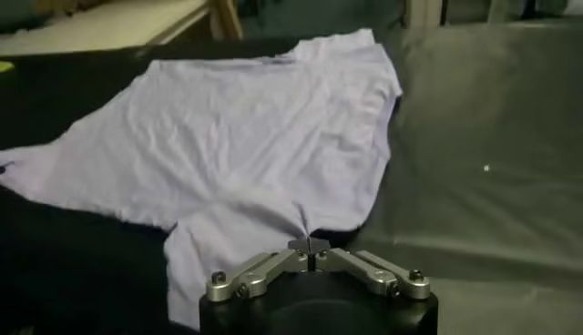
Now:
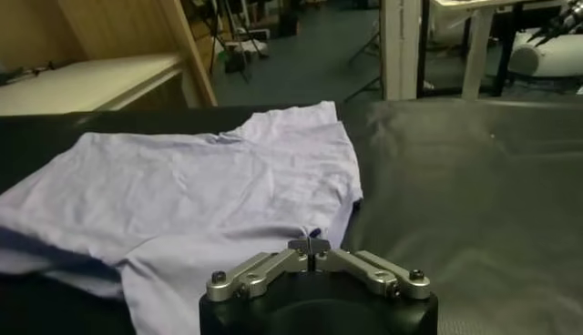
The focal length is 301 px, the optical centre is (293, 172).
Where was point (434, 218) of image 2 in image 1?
[458, 107]
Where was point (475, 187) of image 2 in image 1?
[491, 87]
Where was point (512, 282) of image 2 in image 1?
[511, 141]
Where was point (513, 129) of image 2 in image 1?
[527, 45]
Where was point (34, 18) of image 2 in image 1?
out of view
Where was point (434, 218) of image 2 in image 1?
[457, 108]
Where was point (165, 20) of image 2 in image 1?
out of view
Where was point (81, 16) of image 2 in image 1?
out of view
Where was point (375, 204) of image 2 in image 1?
[412, 101]
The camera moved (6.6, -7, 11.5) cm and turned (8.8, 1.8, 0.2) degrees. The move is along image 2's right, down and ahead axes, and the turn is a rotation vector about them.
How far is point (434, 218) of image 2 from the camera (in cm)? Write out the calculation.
Match in image 1: (458, 107)
Lens distortion: small
Without the rotation = (458, 107) rotated by (-8.8, -1.8, -0.2) degrees = (443, 154)
Disparity in y = 154 - 218 = -64 px
Pixels from centre = 154 - 172 = -18 px
Depth = (focal length * move down - pixels from centre * move ahead) / disparity = (301 * (-7) - (-18) * 11.5) / (-64) = (-2107 - (-207)) / (-64) = -1900 / (-64) = 29.7 cm
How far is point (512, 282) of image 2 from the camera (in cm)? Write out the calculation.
Match in image 1: (511, 141)
Lens distortion: small
Without the rotation = (511, 141) rotated by (-8.8, -1.8, -0.2) degrees = (496, 187)
Disparity in y = 187 - 282 = -95 px
Pixels from centre = 187 - 172 = 15 px
Depth = (focal length * move down - pixels from centre * move ahead) / disparity = (301 * (-7) - 15 * 11.5) / (-95) = (-2107 - 172.5) / (-95) = -2279.5 / (-95) = 24.0 cm
